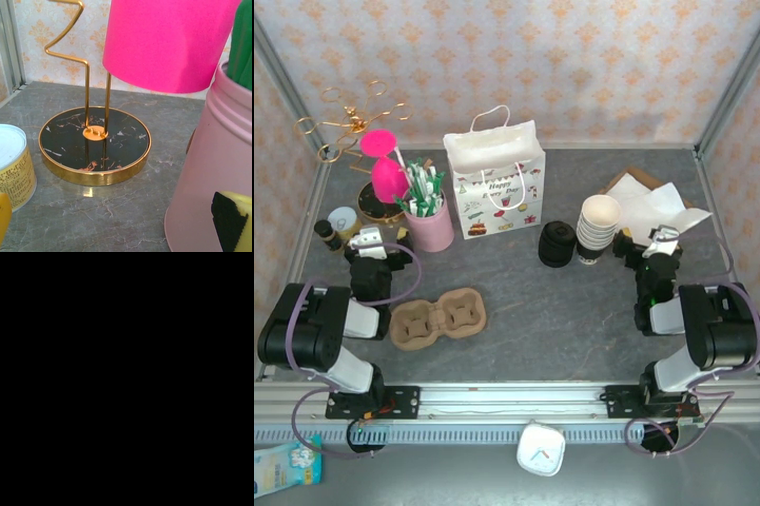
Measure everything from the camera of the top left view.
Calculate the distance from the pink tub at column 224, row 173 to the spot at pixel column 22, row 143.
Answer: 17.3 centimetres
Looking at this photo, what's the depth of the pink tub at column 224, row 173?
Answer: 12.1 centimetres
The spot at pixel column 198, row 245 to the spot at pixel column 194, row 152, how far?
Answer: 6.9 centimetres
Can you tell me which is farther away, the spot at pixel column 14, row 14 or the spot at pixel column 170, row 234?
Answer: the spot at pixel column 14, row 14
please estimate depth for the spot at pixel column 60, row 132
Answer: 28.1 centimetres
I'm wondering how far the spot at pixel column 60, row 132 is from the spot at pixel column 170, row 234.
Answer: 18.3 centimetres
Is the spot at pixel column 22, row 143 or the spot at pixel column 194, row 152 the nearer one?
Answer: the spot at pixel column 194, row 152
